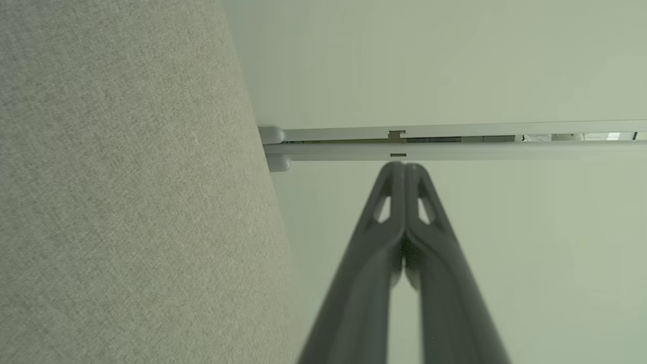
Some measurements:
The camera sees the spot at pixel column 352, row 24 at a depth of 67.5 centimeters.
Of the two, the spot at pixel column 590, row 296 and the spot at pixel column 589, row 79, the one nearest the camera is the spot at pixel column 589, row 79.
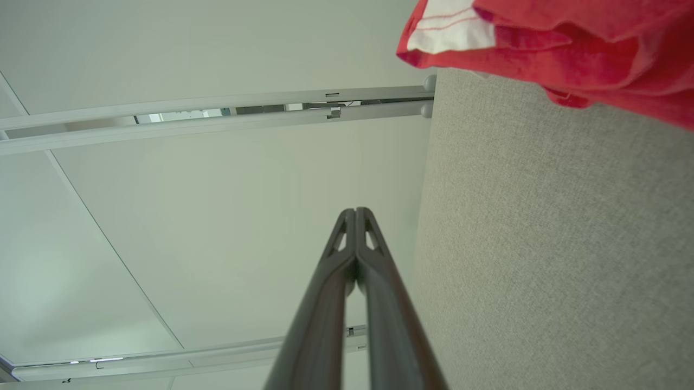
The camera sees the spot at pixel column 368, row 117 at a depth of 73.9 centimeters.
Of the two, the spot at pixel column 223, row 154 and the spot at pixel column 226, row 29, the one nearest the camera is the spot at pixel column 226, row 29.
